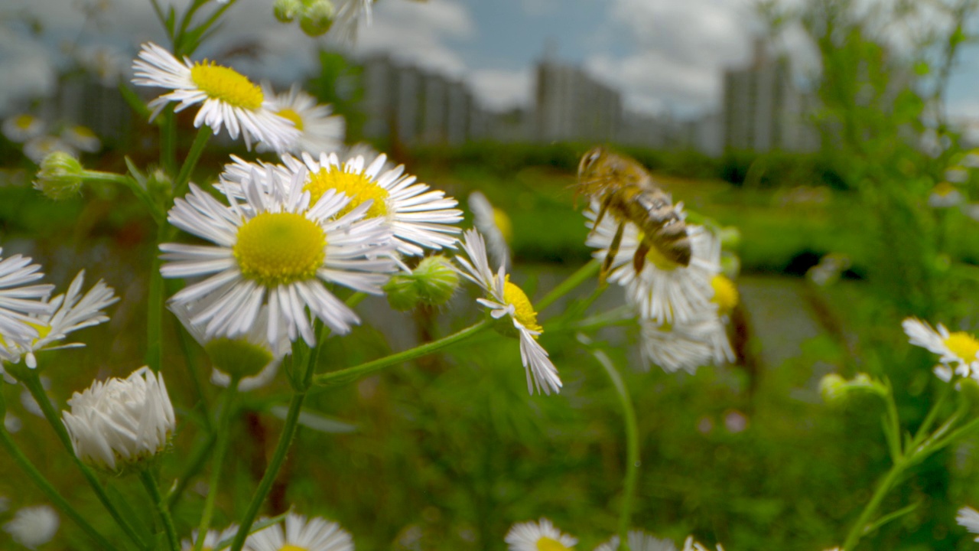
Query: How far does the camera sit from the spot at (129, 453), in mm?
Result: 59 millimetres
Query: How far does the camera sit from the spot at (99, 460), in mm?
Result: 58 millimetres
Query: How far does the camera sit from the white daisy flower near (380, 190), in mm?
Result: 70 millimetres
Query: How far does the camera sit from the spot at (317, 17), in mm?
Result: 82 millimetres
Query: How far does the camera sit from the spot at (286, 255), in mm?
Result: 57 millimetres
